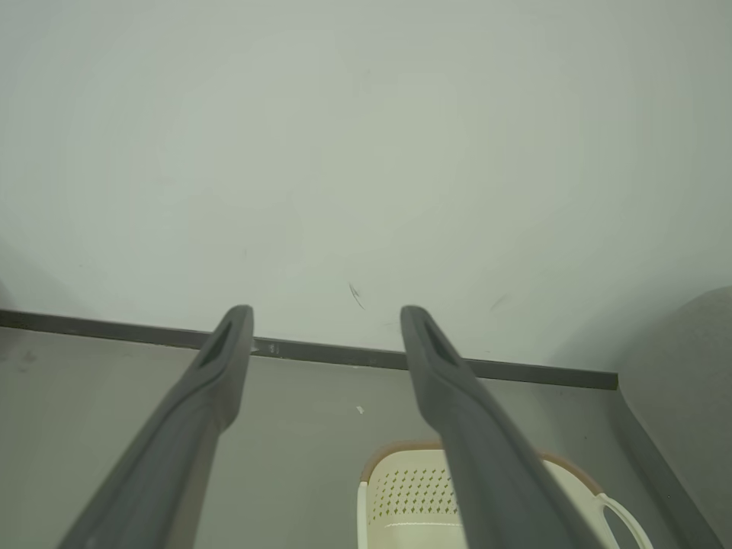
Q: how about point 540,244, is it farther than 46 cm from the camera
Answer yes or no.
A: yes
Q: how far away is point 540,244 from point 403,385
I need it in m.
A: approx. 0.341 m
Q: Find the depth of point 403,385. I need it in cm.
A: approx. 70.5 cm
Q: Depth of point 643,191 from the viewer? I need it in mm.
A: approx. 547 mm
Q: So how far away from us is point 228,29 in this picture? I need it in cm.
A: approx. 42.8 cm
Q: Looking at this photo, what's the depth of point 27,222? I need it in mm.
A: approx. 572 mm
